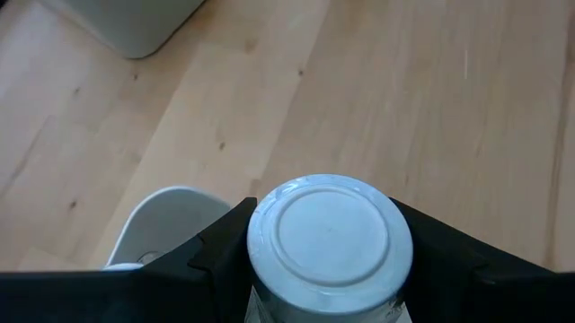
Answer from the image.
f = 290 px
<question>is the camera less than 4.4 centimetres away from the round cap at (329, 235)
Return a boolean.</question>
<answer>False</answer>
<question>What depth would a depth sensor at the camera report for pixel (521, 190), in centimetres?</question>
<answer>19.4</answer>
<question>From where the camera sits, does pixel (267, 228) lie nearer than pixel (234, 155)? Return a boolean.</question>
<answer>True</answer>
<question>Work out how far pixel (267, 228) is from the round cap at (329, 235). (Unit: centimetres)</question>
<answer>1.6</answer>
